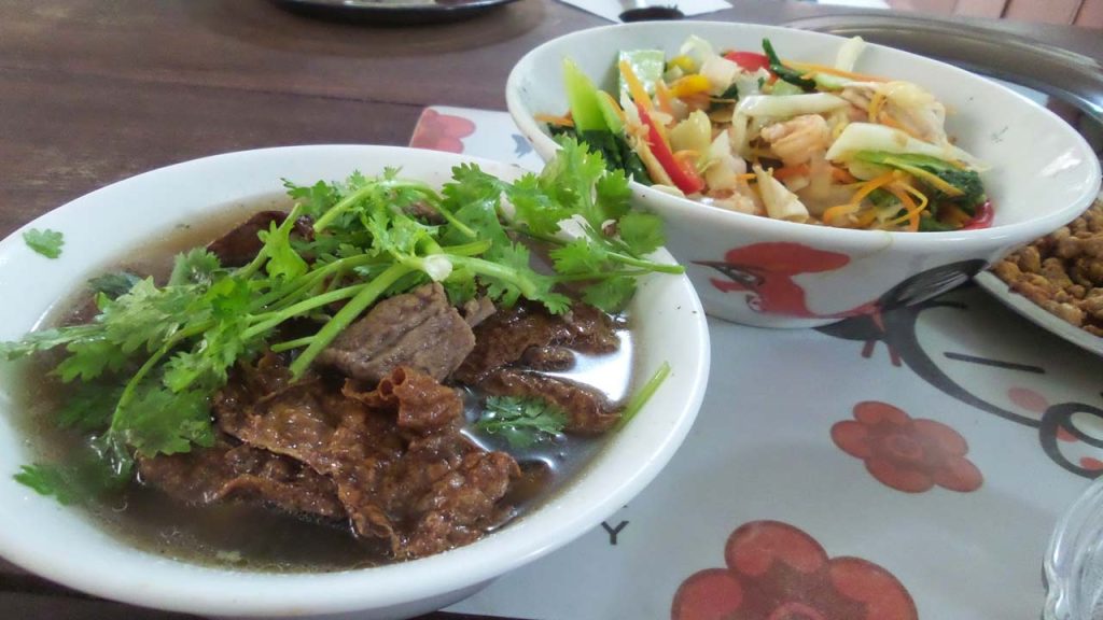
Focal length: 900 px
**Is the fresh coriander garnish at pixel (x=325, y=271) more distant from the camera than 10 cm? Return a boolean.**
True

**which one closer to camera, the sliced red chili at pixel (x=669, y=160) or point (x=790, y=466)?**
Point (x=790, y=466)

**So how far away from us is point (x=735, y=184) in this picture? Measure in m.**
Roughly 0.276 m

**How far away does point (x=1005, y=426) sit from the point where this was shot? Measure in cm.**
Roughly 24.7 cm

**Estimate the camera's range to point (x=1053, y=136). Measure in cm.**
Roughly 27.8 cm

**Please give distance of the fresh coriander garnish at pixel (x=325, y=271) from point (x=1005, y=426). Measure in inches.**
Roughly 7.3 in

